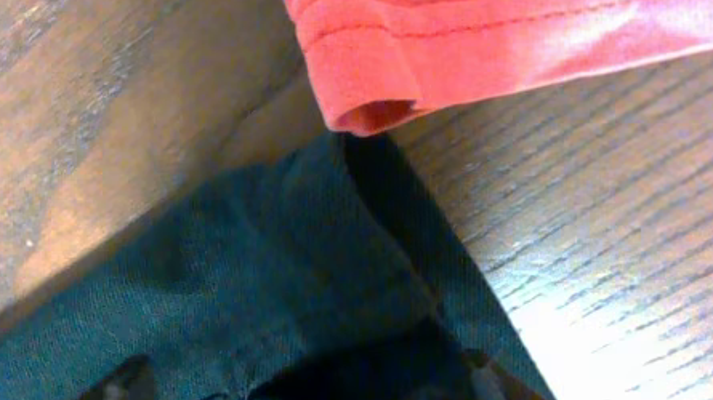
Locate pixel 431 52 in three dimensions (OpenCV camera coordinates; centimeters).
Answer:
(1.3, -2.6, 9.3)

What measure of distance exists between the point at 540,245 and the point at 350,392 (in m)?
0.048

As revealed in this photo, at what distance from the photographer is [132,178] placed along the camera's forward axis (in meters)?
0.109

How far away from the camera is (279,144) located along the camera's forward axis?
0.346ft

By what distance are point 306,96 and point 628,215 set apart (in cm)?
6.6

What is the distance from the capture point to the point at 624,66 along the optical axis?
94 mm

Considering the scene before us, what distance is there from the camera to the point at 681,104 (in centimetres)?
10.0

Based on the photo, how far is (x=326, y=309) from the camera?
0.331 ft

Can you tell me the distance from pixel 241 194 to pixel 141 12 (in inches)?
1.64

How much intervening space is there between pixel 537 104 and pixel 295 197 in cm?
4.8

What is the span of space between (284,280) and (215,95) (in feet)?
0.131

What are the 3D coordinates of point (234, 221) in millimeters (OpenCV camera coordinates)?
(-25, 4, 103)

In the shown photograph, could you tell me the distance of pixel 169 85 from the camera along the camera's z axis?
0.340ft

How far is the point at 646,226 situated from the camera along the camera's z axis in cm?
10.6

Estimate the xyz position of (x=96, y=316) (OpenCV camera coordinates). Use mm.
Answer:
(-59, 26, 112)

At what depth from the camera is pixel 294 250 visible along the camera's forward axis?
0.100 meters

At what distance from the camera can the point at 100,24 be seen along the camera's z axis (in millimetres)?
101

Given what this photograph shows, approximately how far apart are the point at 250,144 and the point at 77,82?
0.039m
